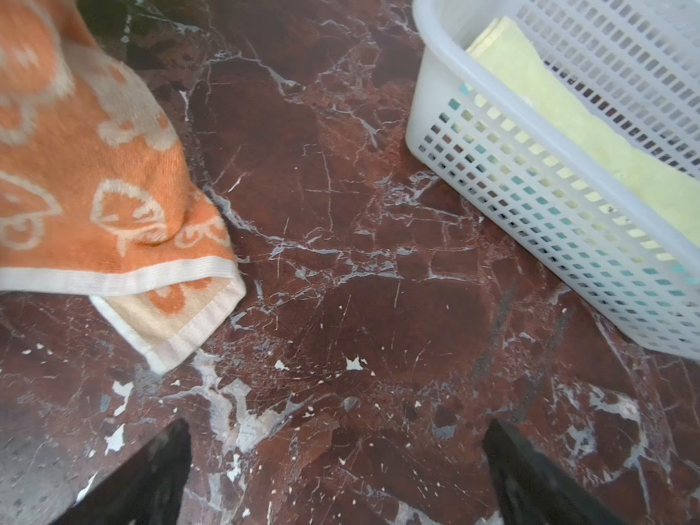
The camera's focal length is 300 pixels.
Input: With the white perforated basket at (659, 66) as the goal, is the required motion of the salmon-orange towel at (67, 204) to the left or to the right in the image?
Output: Right
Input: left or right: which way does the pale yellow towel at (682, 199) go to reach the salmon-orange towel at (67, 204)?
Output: Left
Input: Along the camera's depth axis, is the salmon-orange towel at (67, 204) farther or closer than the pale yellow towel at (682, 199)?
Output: Closer
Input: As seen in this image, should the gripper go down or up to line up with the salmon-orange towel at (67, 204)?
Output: Up
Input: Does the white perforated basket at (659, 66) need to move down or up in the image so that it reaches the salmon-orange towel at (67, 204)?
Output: Down
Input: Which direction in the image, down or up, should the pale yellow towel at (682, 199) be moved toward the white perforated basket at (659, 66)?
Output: Up
